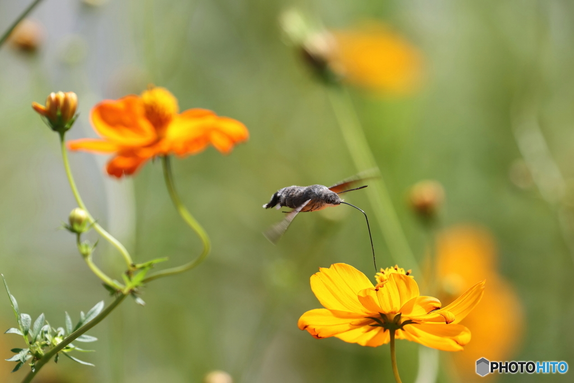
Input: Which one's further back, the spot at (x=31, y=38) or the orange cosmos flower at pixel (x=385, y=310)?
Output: spot at (x=31, y=38)
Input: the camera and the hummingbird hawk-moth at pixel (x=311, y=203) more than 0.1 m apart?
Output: yep
